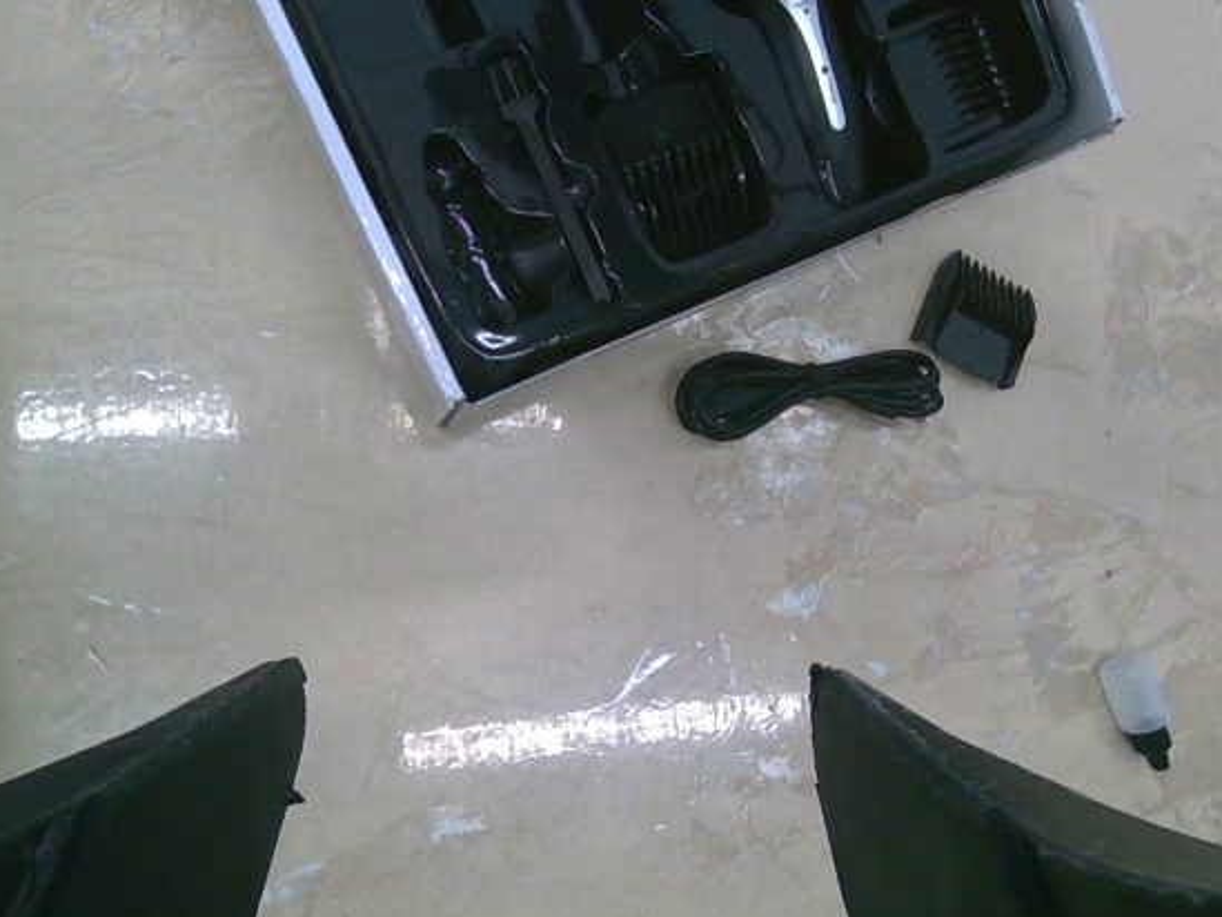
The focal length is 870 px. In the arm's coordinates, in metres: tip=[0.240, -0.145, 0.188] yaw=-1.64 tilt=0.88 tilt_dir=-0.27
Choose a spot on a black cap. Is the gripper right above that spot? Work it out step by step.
Black cap: pixel (1154, 746)
Going straight down, the gripper lands at: (460, 615)
Error right in the image: about 0.307 m
Error up in the image: about -0.063 m
Image right, in the arm's axes = (cos(yaw), sin(yaw)) = (cos(-1.64), sin(-1.64)) = (-0.069, -0.998)
Image up, in the arm's axes = (-sin(yaw), cos(yaw)) = (0.998, -0.069)
Move = error right * image right + error up * image up = 0.307 * (-0.069, -0.998) + (-0.063) * (0.998, -0.069) = (-0.084, -0.302) m
Goal = tip + move = (0.240, -0.145) + (-0.084, -0.302) = (0.156, -0.447) m
Length of the move = sqrt((-0.084)^2 + (-0.302)^2) = 0.313 m
Lined up (within 0.02 m)? 0.313 >= 0.02, so no
